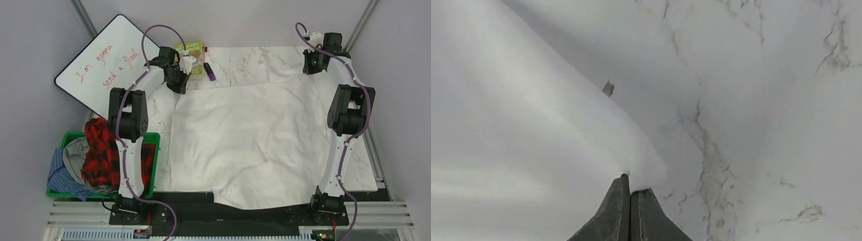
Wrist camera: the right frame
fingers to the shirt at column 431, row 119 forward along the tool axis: 0.054 m
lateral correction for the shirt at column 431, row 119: left
